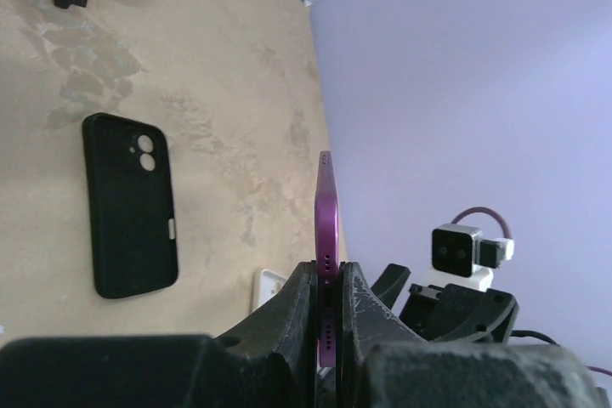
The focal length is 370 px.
Operator: Quick check: the black case near (129, 190) wider than 0.03 metres? True or false?
Robot: True
Operator: Which would the camera see as farther away: the purple phone near (326, 261) or the black case near (129, 190)? Answer in a sentence.
Robot: Of the purple phone near (326, 261) and the black case near (129, 190), the one sitting further away is the black case.
Operator: Compute the real length of the black case near (129, 190). Use m. Answer in a sentence.
Robot: The span of the black case near (129, 190) along its longest direction is 0.152 metres.
